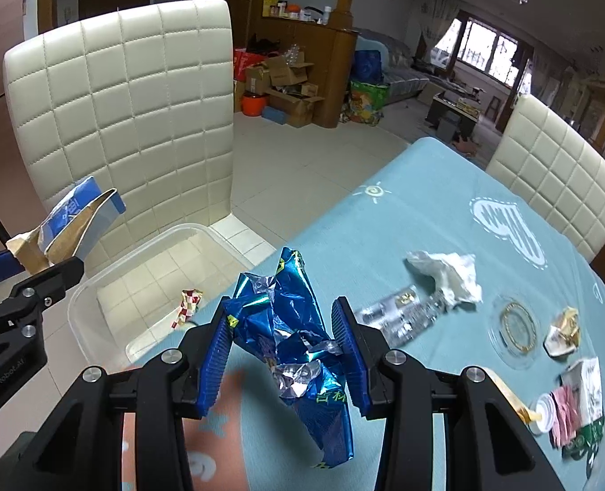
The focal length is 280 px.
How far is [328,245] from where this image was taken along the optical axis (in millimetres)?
246

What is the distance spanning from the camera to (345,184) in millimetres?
1670

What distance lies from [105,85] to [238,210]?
1.089 meters

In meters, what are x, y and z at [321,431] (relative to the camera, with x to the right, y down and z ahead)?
(0.009, 0.075, 0.092)

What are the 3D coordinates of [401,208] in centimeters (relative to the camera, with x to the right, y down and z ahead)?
(11.4, -4.2, 30.3)

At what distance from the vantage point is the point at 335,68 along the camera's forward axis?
181.5 centimetres

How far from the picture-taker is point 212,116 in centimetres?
45.1

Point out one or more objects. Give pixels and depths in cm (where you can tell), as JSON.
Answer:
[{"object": "clear lid", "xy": [517, 329]}, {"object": "carton", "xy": [82, 216], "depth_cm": 12.7}, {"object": "teal cloth", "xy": [419, 204], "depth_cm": 31.7}, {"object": "crumpled blue foil bag", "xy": [298, 347], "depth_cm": 9.1}, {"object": "bin", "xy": [160, 275], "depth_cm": 43.2}, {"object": "clear wrapper", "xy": [401, 315]}]

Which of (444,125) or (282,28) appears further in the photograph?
(444,125)

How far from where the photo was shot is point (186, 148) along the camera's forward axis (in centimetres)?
46.0

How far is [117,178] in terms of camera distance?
382 millimetres

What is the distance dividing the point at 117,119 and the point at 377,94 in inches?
96.29

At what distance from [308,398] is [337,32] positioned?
2239 mm

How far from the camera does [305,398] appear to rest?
0.274ft

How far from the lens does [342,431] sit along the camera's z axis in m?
0.084

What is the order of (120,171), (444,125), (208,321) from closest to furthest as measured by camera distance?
(208,321) < (120,171) < (444,125)

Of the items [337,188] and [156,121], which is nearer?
[156,121]

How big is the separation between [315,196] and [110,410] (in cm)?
152.1
